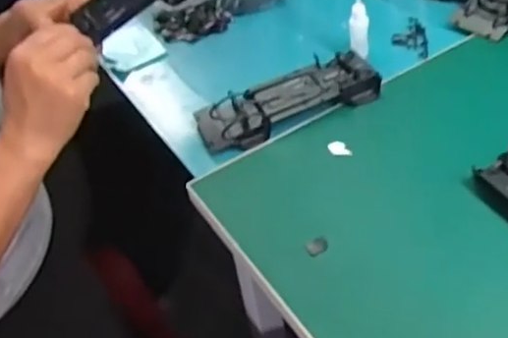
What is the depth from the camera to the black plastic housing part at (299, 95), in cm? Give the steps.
Edge pixels: (200, 137), (374, 68)
True size across the view ≈ 20.1 cm
Size in pixels = √((374 - 200)² + (137 - 68)²) = 187 px
Focal length ≈ 610 px
Distance = focal length × true size / size in pixels = 610 × 20.1 / 187 = 65.6 cm
